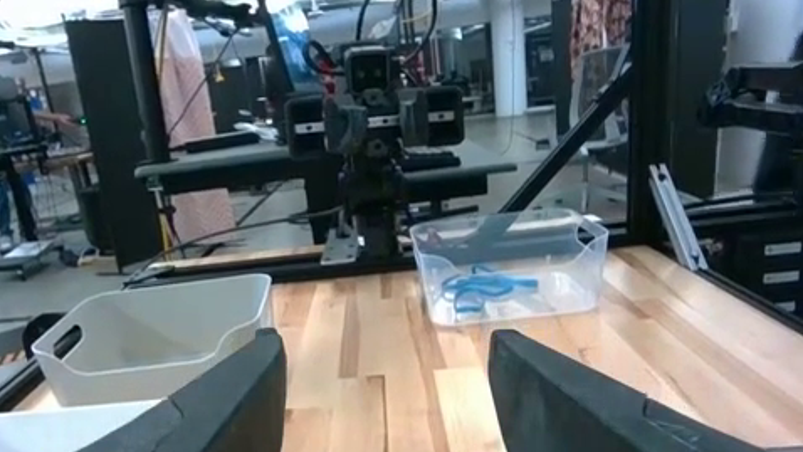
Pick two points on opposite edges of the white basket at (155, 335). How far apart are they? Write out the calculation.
Physical size: about 18.2 cm
Edges: (37, 358), (258, 329)
Apparent size = sqrt((258 - 37)^2 + (358 - 329)^2) = 223 px
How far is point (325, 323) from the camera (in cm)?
62.1
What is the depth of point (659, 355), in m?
0.463
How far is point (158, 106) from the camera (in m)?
1.157
